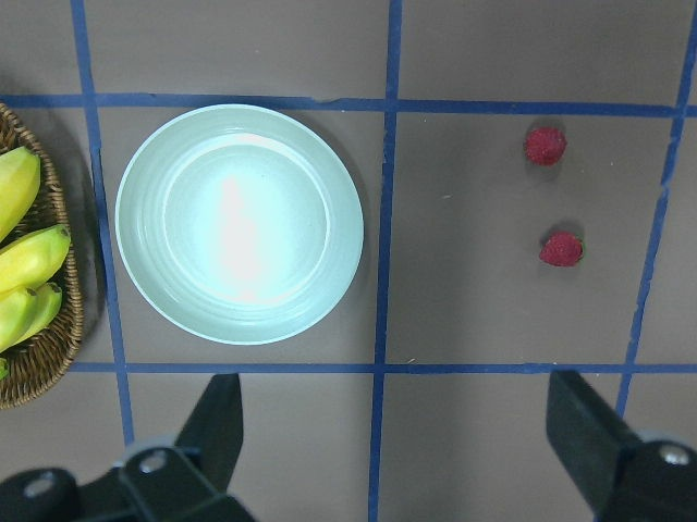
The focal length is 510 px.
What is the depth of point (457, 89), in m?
0.40
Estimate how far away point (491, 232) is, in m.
0.44
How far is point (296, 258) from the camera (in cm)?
43.2
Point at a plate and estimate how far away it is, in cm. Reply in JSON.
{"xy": [241, 216], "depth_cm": 42.1}
